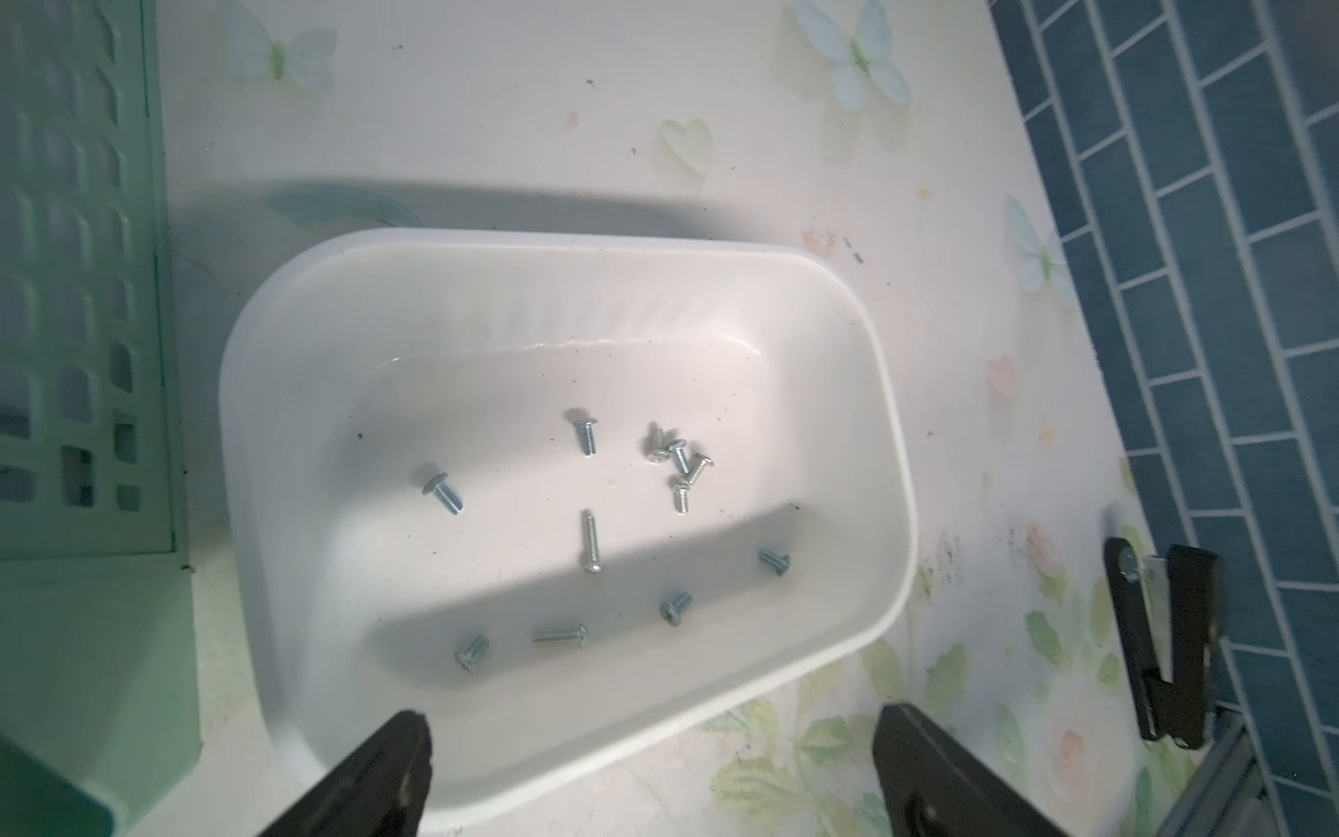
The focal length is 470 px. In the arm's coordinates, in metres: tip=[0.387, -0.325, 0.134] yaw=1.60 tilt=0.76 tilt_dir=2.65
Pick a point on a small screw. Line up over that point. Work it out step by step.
Small screw: at (671, 608)
Where the gripper would land: (537, 614)
Gap right in the image ≈ 0.063 m
Gap up in the image ≈ -0.002 m
Image right, in the arm's axes = (cos(yaw), sin(yaw)) = (cos(1.60), sin(1.60)) = (-0.029, 1.000)
Image up, in the arm's axes = (-sin(yaw), cos(yaw)) = (-1.000, -0.029)
Move = gap right × image right + gap up × image up = 0.063 × (-0.029, 1.000) + (-0.002) × (-1.000, -0.029) = (0.000, 0.063) m
Goal = tip + move = (0.387, -0.325) + (0.000, 0.063) = (0.387, -0.262) m
Distance to move = √(0.000² + 0.063²) = 0.063 m
Lined up to begin with (within 0.02 m)? 0.063 ≥ 0.02, so no
